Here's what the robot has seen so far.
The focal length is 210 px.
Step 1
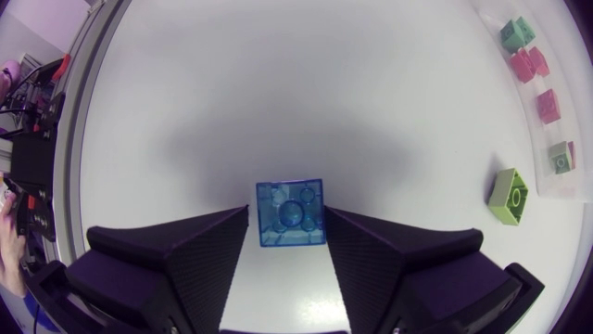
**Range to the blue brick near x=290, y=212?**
Its depth is about 10.3 cm.

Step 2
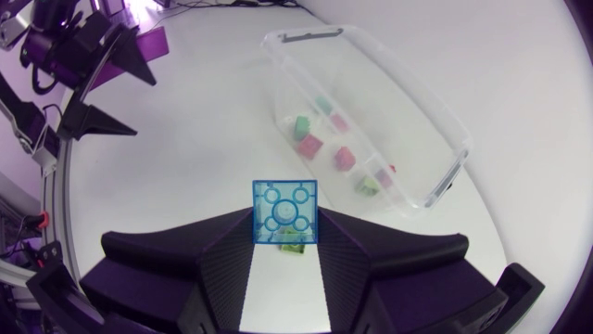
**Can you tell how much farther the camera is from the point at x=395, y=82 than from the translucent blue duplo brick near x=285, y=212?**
It's 19.1 cm deeper.

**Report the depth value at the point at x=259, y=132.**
38.1 cm.

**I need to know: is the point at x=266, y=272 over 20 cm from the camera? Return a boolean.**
true

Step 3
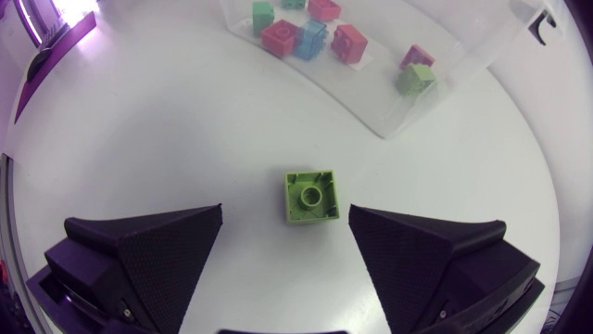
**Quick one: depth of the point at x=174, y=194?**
About 14.2 cm.

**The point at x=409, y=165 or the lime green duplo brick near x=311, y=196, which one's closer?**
The lime green duplo brick near x=311, y=196 is nearer.

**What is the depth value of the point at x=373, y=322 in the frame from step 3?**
It's roughly 11.2 cm from the lens.

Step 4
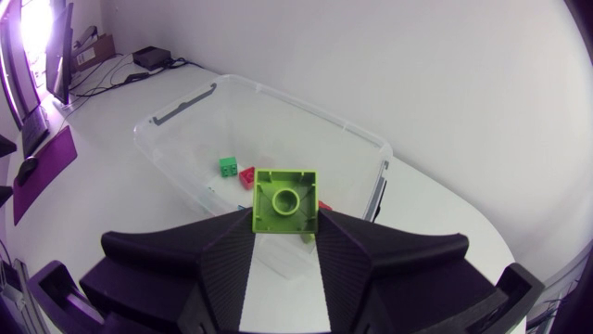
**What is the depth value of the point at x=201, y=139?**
The point at x=201, y=139 sits about 32.7 cm away.

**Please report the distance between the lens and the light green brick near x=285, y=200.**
The depth is 10.4 cm.

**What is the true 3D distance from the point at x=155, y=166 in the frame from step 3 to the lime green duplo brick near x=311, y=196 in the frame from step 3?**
12.6 cm

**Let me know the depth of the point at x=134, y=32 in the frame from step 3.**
It's about 22.7 cm away.

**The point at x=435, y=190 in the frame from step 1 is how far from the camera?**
Estimated at 11.0 cm.

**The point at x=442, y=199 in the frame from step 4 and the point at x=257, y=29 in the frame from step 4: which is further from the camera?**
Probably the point at x=257, y=29 in the frame from step 4.

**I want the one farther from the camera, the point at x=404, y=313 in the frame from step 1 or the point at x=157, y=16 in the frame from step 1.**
The point at x=157, y=16 in the frame from step 1, I'd say.

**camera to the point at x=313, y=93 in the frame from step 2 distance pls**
Estimated at 20.5 cm.

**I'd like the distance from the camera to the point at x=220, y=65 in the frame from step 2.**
Looks like 46.9 cm.

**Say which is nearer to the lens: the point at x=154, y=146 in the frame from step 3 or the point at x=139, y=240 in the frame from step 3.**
the point at x=139, y=240 in the frame from step 3

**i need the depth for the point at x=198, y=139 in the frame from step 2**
35.6 cm.

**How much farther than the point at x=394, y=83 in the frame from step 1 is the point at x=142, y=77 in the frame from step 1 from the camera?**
It's 2.5 cm farther away.

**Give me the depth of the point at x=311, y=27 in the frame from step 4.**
The depth is 44.3 cm.

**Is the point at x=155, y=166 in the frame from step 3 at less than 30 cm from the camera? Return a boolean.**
true

